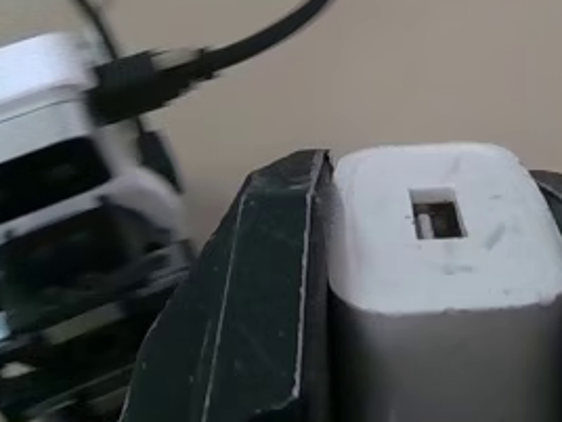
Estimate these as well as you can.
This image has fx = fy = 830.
[request] Can you tell how far the white charger at (451, 294) is from the camera (inches)? Just the number.
[reply] 2.8
[request] Range to point (219, 368) (inches)? Just the number.
[reply] 2.5
[request] camera to point (47, 229) distance pls
Answer in inches. Just the number.
[reply] 9.3
[request] What's the camera depth reading for point (137, 292) (inches)? Just the number.
[reply] 9.0
[request] Between point (456, 278) and the white charger at (451, 294), how far is it (inches)? Just the number.
[reply] 0.1
[request] Let me know the depth of point (101, 215). Answer in inches. Just the number.
[reply] 9.4
[request] Quick check: how far is point (219, 368) from point (468, 183) (inches)? Just the number.
[reply] 1.4
